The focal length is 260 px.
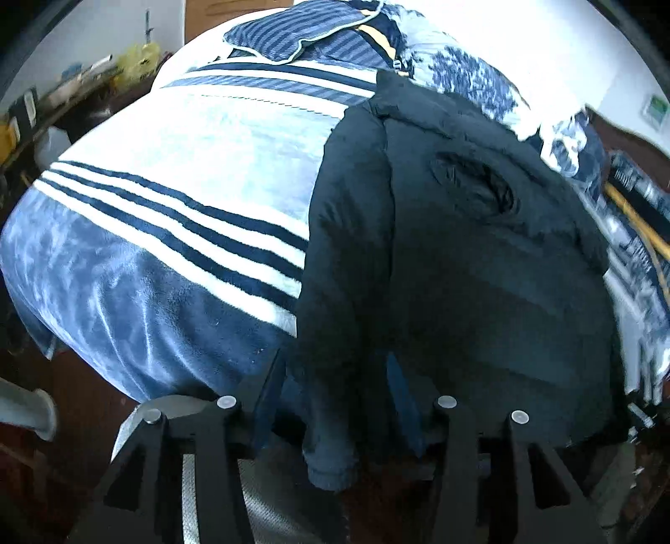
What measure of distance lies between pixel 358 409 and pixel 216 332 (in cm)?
9.4

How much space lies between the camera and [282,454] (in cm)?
12.1

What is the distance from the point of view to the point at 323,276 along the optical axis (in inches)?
5.70

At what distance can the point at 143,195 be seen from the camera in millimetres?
188

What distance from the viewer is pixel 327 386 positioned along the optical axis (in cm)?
12.0

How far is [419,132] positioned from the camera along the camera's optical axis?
237 millimetres

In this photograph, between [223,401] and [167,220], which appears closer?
[223,401]

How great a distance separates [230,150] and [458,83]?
32.08 inches

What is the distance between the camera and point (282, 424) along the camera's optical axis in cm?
13.5

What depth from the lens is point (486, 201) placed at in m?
0.191

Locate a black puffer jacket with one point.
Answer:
(482, 272)

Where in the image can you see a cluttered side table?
(50, 105)

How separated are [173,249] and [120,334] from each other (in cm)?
7.6

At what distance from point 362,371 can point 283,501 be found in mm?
83

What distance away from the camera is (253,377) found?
0.284 ft

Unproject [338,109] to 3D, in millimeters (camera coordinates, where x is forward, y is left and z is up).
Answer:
(343, -7, 289)

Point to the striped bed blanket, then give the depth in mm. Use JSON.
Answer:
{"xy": [189, 201], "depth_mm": 194}

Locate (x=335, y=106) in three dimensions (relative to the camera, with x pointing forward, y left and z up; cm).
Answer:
(34.9, -0.2, 30.0)

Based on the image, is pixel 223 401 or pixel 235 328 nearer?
pixel 223 401

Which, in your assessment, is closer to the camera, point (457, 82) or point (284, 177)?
point (284, 177)
